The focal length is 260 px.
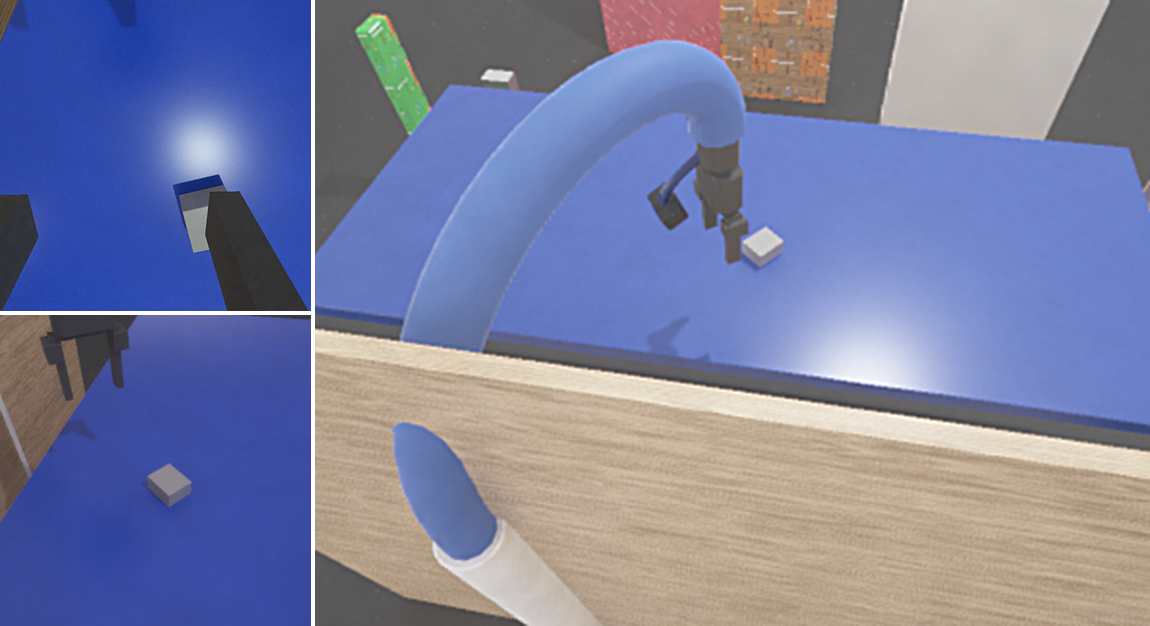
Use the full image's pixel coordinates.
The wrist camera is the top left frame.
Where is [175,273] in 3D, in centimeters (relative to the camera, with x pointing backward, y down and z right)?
(-32.2, 14.3, 2.4)

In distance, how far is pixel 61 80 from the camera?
21.7 cm

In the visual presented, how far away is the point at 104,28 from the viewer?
0.201 meters

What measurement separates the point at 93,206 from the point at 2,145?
0.105m

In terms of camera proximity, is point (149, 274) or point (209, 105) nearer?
point (209, 105)

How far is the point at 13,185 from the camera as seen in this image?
25.9 centimetres

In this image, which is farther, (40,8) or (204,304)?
(204,304)

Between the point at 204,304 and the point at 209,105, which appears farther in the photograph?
the point at 204,304

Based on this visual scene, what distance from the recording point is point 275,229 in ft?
0.975

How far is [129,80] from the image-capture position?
21.9 centimetres

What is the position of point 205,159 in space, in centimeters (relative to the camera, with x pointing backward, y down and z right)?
(-25.5, 0.3, 4.7)

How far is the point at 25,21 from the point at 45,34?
1.7cm

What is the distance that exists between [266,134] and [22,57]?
0.220m

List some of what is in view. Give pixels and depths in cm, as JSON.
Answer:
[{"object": "block", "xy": [197, 216], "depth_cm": 25.0}]

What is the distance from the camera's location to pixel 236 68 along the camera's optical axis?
0.219 m

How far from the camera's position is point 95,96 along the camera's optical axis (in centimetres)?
22.4

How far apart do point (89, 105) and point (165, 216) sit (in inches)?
5.50

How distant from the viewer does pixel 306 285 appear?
34.1 centimetres
